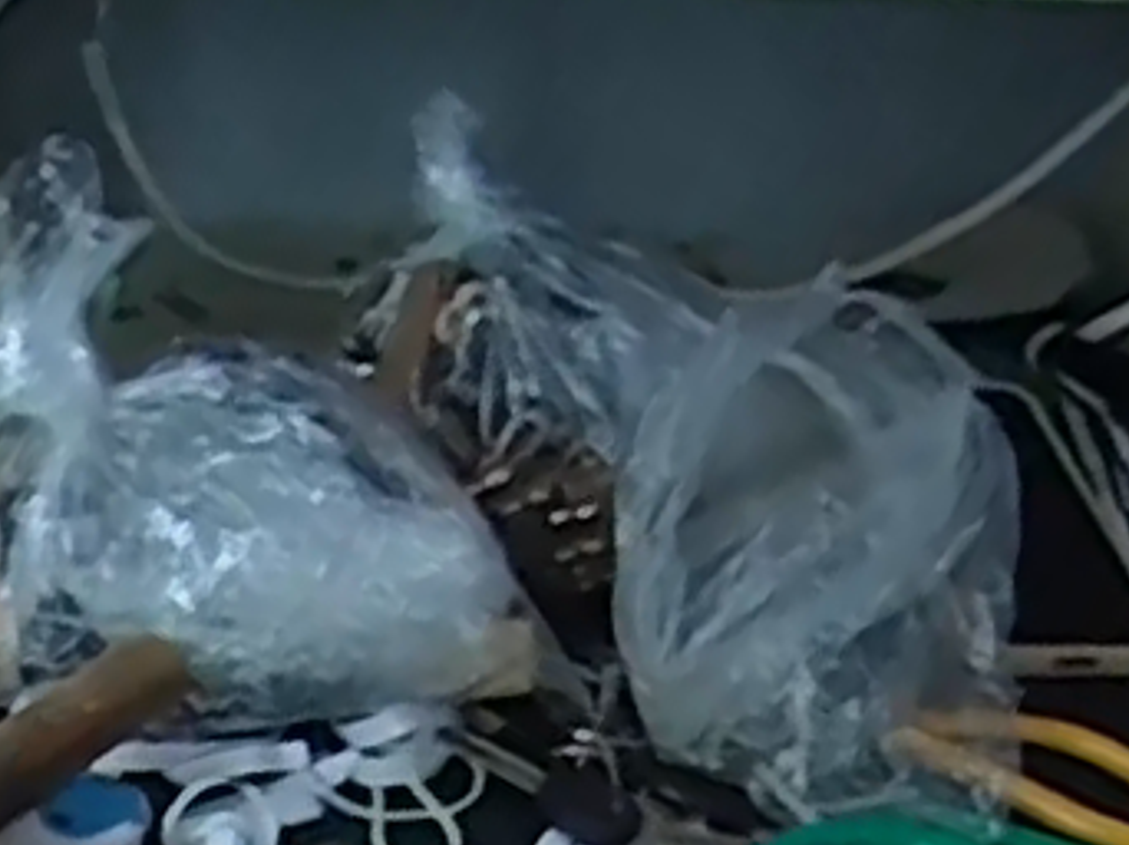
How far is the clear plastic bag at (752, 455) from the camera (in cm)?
60.9
